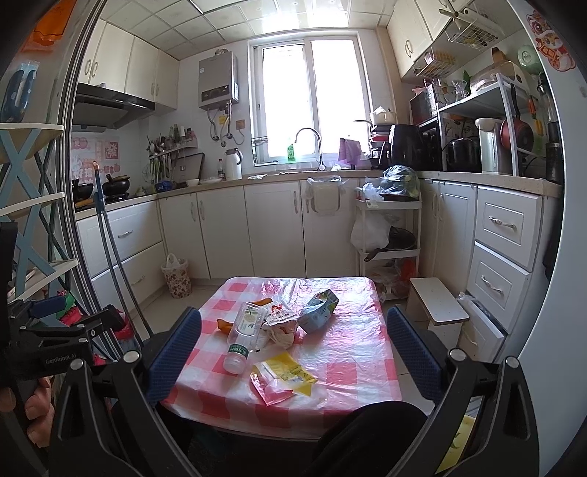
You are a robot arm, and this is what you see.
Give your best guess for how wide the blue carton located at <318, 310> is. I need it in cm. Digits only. 7
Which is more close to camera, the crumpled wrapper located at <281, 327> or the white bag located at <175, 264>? crumpled wrapper
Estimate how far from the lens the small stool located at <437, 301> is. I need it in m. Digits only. 0.79
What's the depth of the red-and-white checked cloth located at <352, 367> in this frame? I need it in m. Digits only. 0.37
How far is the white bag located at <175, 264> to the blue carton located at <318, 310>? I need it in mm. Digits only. 1372
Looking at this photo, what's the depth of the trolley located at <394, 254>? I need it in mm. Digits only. 1172
